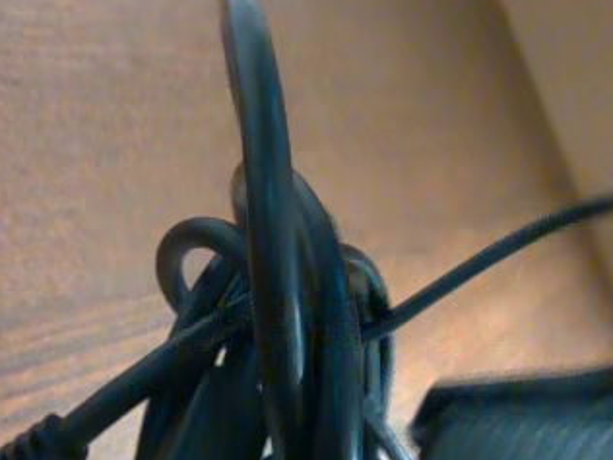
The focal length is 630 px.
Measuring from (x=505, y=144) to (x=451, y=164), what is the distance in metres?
0.144

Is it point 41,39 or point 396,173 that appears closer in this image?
point 41,39

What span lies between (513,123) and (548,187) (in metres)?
0.093

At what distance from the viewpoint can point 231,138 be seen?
42.5cm

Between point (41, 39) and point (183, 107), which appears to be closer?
point (41, 39)

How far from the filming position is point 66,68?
1.166ft

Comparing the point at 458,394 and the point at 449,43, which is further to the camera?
the point at 449,43

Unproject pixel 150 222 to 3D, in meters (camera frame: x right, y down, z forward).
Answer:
(-0.087, -0.004, 0.357)

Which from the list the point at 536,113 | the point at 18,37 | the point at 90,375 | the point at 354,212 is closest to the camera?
the point at 90,375

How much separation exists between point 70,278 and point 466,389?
244mm

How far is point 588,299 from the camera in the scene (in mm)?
761

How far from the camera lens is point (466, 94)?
701 mm

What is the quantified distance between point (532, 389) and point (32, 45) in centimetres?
32.1

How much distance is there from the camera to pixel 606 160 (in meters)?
0.834

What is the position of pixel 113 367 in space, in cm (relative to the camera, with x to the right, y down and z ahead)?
(-9.5, 6.9, 31.3)

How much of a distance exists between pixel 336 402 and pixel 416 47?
62.1cm

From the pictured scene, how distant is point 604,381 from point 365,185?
398 mm

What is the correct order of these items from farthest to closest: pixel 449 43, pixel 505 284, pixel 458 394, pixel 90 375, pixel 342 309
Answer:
1. pixel 449 43
2. pixel 505 284
3. pixel 90 375
4. pixel 458 394
5. pixel 342 309

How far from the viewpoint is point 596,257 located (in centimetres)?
83.1

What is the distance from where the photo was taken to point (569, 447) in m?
0.112

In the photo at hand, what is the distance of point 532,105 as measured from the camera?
0.832 metres

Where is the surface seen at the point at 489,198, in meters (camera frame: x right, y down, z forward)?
(0.193, -0.032, 0.659)

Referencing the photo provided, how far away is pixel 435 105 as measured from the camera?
640 millimetres
